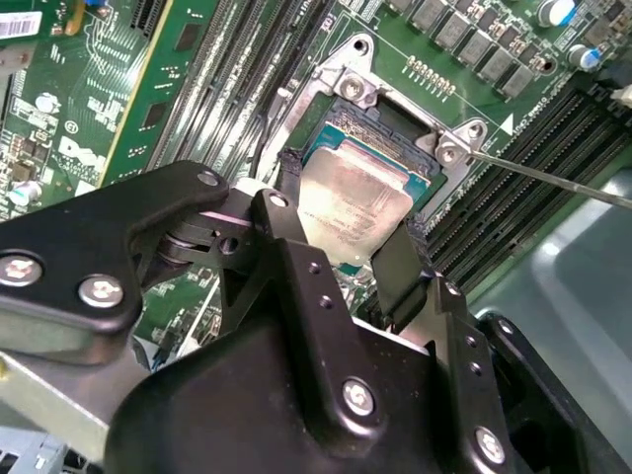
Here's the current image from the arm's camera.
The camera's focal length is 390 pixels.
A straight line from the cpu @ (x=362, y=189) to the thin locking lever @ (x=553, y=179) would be 59 mm long.
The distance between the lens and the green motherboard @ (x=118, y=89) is 151 mm.
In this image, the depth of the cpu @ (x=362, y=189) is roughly 141 mm.
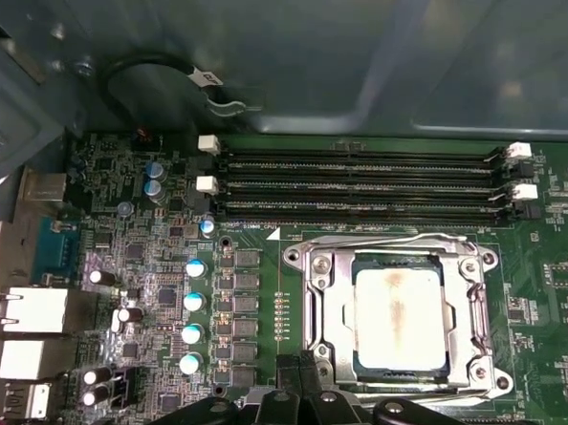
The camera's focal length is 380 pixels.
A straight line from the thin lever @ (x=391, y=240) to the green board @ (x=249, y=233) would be 66 mm long.
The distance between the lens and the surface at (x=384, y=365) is 162 mm.
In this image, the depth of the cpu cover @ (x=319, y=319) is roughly 168 mm.
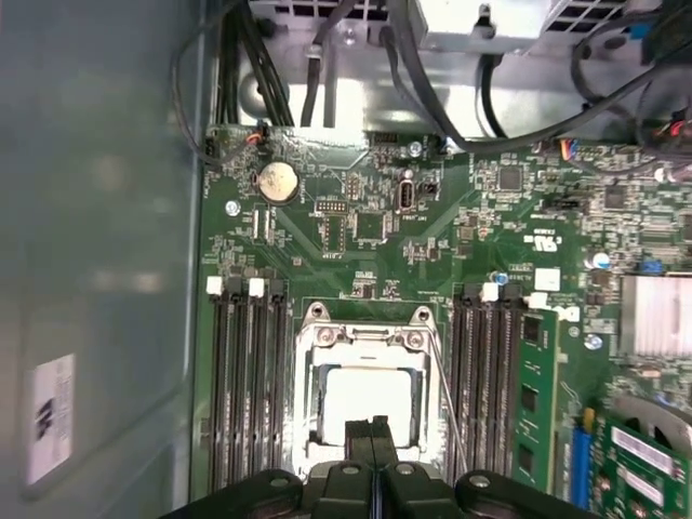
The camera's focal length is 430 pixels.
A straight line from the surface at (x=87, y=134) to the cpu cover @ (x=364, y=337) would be 149 mm long.
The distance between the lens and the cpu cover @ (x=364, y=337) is 219 mm.
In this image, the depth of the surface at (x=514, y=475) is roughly 218 mm.
